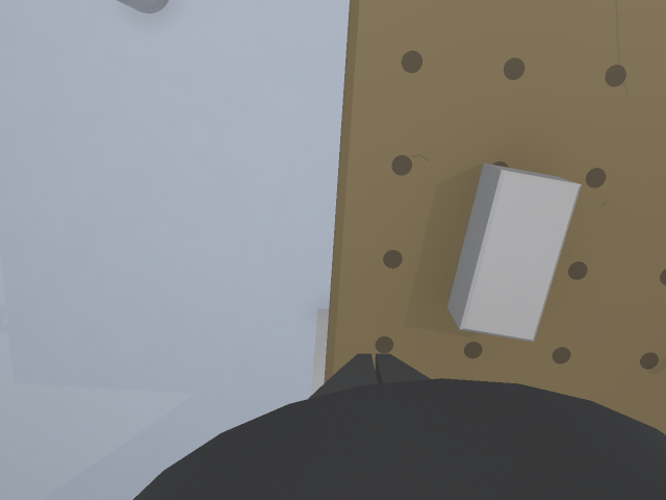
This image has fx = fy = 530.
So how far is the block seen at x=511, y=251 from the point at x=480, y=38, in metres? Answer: Close to 0.053 m.
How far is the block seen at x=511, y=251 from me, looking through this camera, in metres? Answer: Roughly 0.128 m from the viewpoint.
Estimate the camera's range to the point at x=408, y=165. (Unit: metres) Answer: The depth is 0.139 m.
